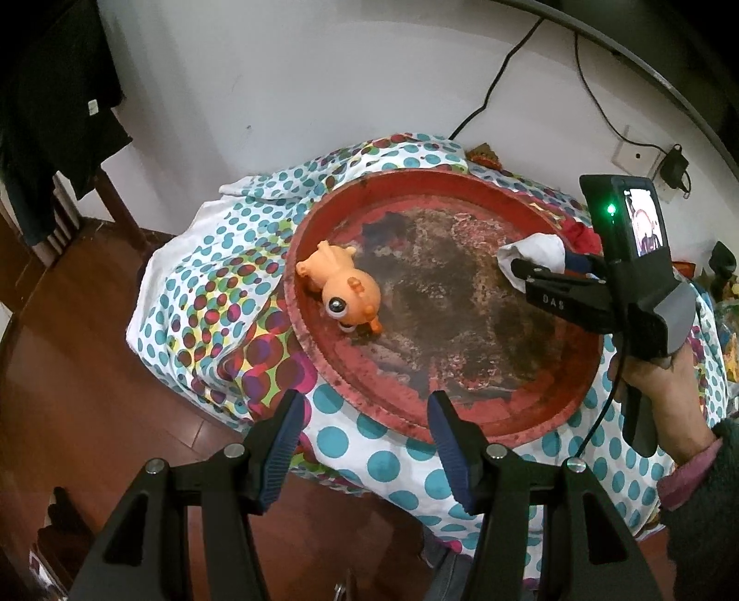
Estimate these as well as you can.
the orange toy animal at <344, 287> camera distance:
8 inches.
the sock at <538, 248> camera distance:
9 inches.
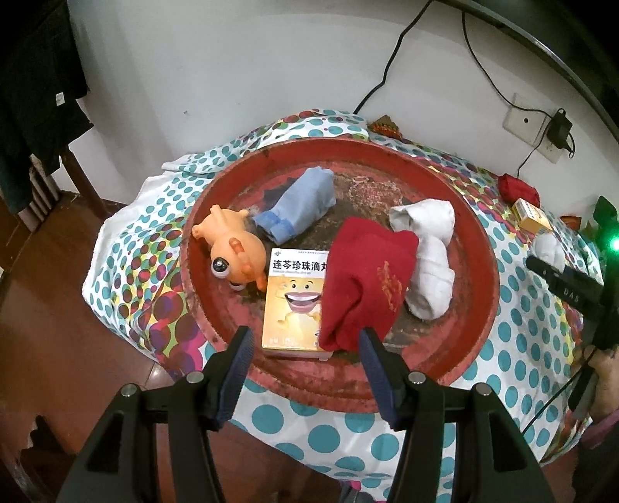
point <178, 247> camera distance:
13 inches.
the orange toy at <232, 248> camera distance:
7 inches.
